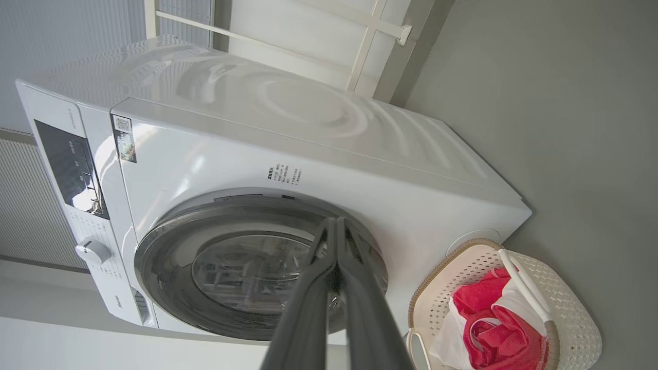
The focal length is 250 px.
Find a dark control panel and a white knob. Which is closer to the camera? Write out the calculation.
Dark control panel: at (69, 167), depth ≈ 39.5 cm
White knob: at (93, 252), depth ≈ 48.2 cm
Compare the depths: 39.5 < 48.2
Answer: dark control panel
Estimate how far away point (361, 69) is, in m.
1.210
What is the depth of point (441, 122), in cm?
86.2
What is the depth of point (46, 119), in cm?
34.7
